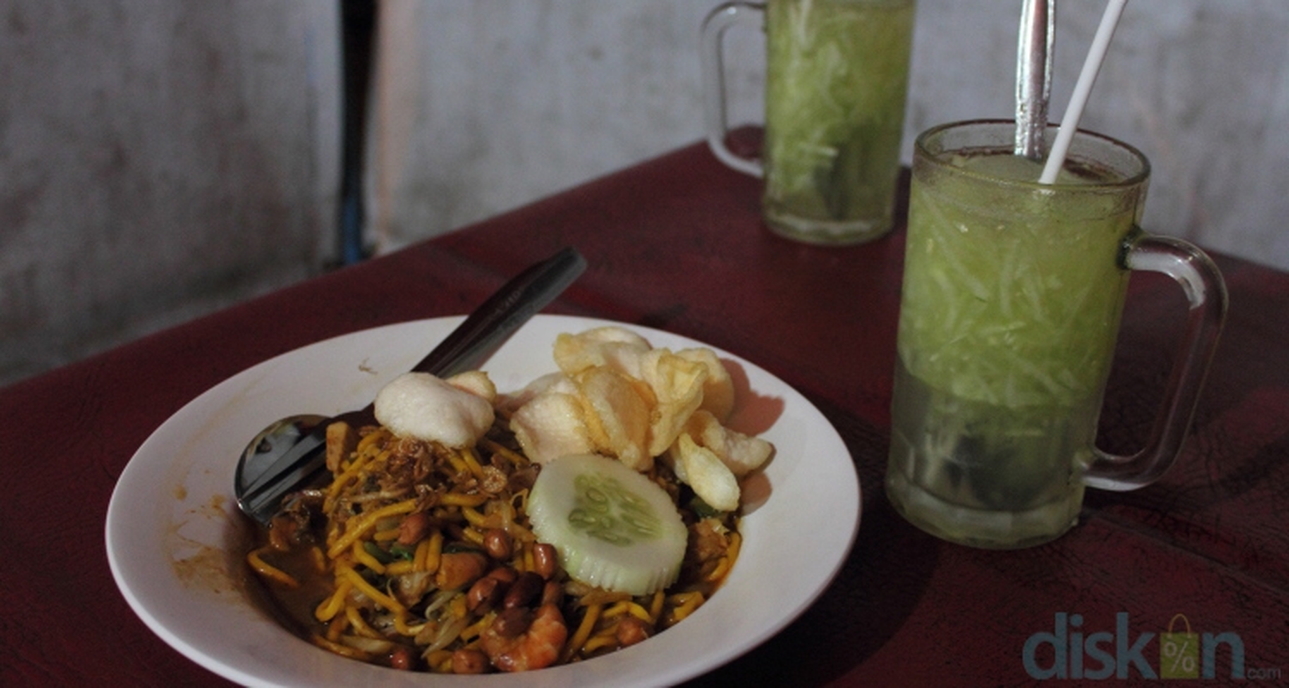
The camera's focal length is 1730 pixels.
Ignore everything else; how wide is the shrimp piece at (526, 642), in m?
~0.017 m

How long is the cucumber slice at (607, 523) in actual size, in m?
~0.050 m

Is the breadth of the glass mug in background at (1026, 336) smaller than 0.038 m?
nope

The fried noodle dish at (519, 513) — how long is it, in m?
~0.155 m

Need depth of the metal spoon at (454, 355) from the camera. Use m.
~0.592 m

